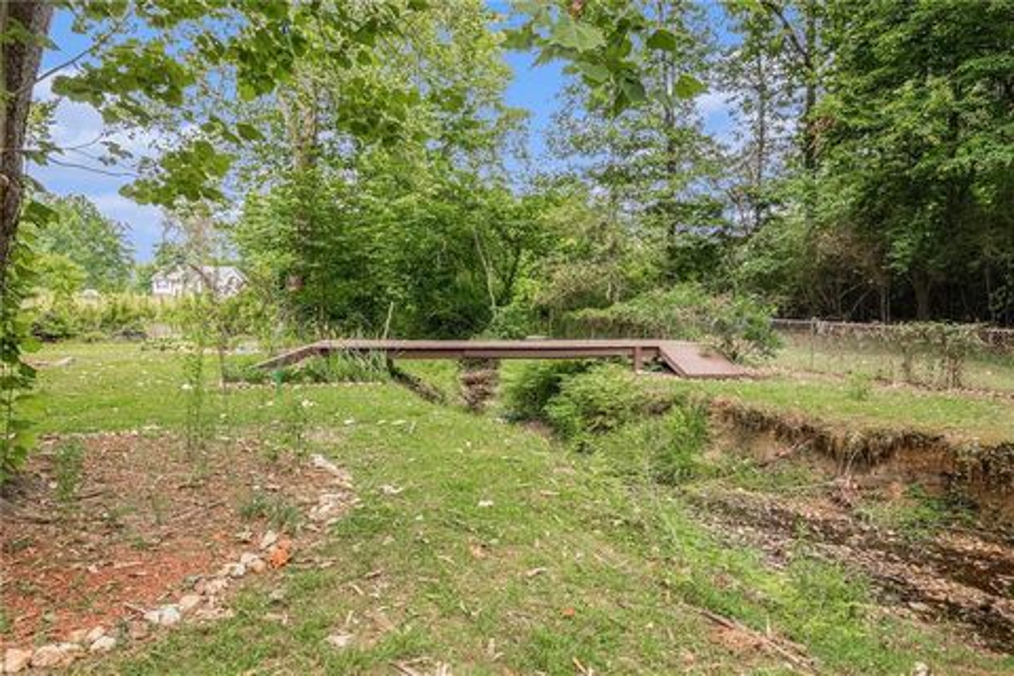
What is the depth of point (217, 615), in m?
2.26
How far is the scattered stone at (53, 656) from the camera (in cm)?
194.4
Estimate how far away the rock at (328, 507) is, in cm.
331.4
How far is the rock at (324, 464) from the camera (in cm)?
410.2
